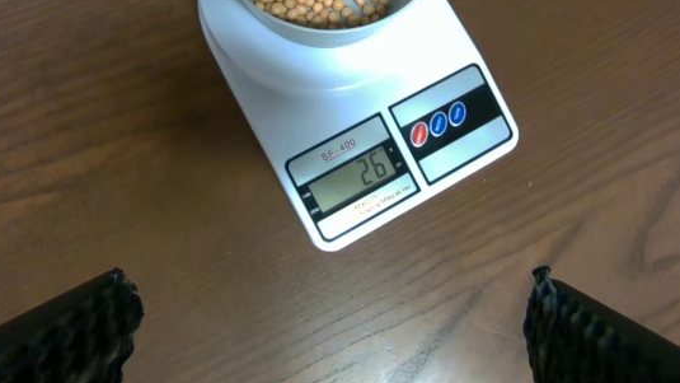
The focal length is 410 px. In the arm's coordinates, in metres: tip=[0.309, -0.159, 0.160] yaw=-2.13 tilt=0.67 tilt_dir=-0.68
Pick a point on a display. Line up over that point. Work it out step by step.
Display: pixel (371, 169)
Going straight down, the gripper lands at: (310, 264)
Error right in the image ≈ 0.036 m
Error up in the image ≈ 0.057 m
Image right, in the arm's axes = (cos(yaw), sin(yaw)) = (cos(-2.13), sin(-2.13)) = (-0.531, -0.848)
Image up, in the arm's axes = (-sin(yaw), cos(yaw)) = (0.848, -0.531)
Move = error right × image right + error up × image up = 0.036 × (-0.531, -0.848) + 0.057 × (0.848, -0.531) = (0.029, -0.061) m
Target = tip + move = (0.309, -0.159) + (0.029, -0.061) = (0.338, -0.220) m
Distance to move = √(0.029² + (-0.061)²) = 0.068 m
Lined up before the move (within 0.02 m)? 0.068 ≥ 0.02, so no
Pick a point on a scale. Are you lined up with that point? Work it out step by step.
Scale: pixel (376, 112)
Going straight down, the gripper lands at: (310, 264)
Error right in the image ≈ 0.039 m
Error up in the image ≈ 0.093 m
Image right, in the arm's axes = (cos(yaw), sin(yaw)) = (cos(-2.13), sin(-2.13)) = (-0.531, -0.848)
Image up, in the arm's axes = (-sin(yaw), cos(yaw)) = (0.848, -0.531)
Move = error right × image right + error up × image up = 0.039 × (-0.531, -0.848) + 0.093 × (0.848, -0.531) = (0.058, -0.082) m
Target = tip + move = (0.309, -0.159) + (0.058, -0.082) = (0.367, -0.241) m
Distance to move = √(0.058² + (-0.082)²) = 0.100 m
Lined up (within 0.02 m)? 0.100 ≥ 0.02, so no
